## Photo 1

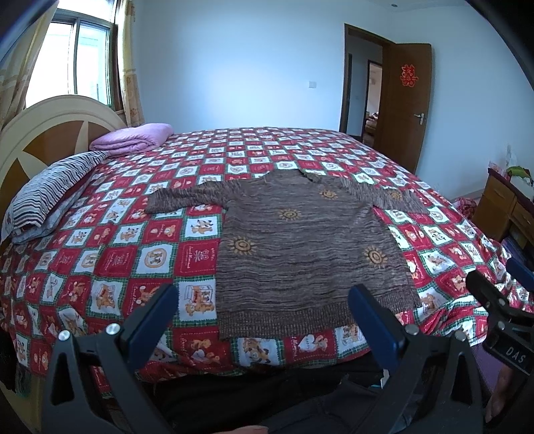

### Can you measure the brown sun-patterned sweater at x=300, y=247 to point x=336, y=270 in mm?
84

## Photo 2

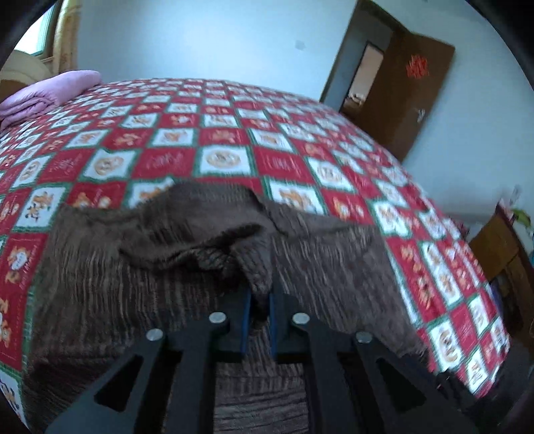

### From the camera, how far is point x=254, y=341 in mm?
137

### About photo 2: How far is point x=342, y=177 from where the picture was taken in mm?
361

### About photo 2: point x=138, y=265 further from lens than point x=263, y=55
no

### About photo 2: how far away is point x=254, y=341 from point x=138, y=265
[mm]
115

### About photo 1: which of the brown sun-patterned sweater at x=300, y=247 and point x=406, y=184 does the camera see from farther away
point x=406, y=184

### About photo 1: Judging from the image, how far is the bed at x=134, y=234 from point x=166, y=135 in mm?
1113

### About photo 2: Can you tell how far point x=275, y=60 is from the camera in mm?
1454

